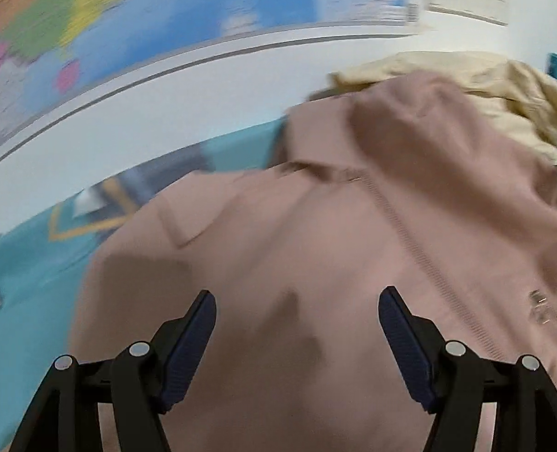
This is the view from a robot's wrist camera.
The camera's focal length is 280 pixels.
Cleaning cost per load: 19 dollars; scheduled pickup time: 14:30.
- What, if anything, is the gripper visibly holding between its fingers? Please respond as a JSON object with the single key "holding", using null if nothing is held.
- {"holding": null}
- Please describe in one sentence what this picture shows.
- The picture shows a dusty pink zippered garment lying with cream and blue fabrics in front of a curved white rim, with dark gripper fingers in the foreground.
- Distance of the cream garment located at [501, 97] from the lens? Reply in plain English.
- The cream garment located at [501, 97] has a depth from the camera of 20.5cm.
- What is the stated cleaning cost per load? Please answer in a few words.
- 19 dollars per load
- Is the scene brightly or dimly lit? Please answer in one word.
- Brightly
